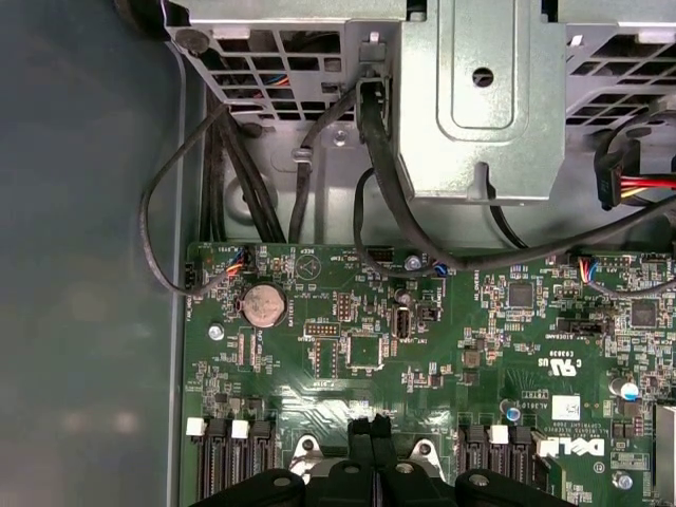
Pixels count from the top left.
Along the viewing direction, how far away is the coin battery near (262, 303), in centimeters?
19.7 cm

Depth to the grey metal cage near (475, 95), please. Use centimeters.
12.1 cm

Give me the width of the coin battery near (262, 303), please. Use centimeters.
2.1 cm

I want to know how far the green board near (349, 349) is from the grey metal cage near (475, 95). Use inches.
5.0 in

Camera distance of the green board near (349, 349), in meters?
0.201 m

